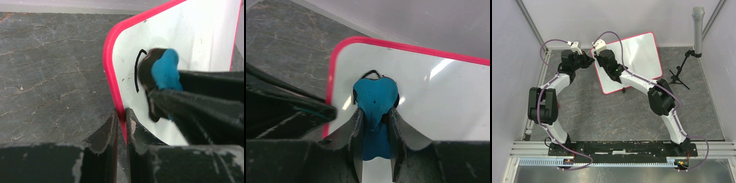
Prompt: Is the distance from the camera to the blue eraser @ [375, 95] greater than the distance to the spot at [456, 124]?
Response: Nope.

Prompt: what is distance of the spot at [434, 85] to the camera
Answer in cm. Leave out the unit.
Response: 15.0

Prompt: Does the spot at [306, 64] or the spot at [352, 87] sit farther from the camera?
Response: spot at [306, 64]

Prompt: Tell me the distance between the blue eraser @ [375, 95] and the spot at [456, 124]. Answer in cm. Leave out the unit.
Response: 9.0

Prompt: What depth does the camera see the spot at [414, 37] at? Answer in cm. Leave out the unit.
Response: 40.5

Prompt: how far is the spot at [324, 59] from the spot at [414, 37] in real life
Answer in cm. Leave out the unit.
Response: 22.4

